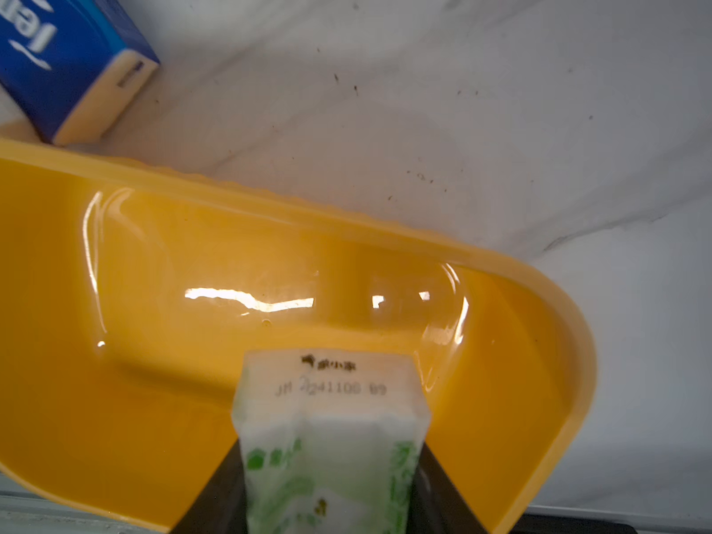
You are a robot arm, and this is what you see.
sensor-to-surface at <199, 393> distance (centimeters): 18.6
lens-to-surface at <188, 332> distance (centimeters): 17.1
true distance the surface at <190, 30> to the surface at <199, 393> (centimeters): 18.4
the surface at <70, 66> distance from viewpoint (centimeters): 10.1
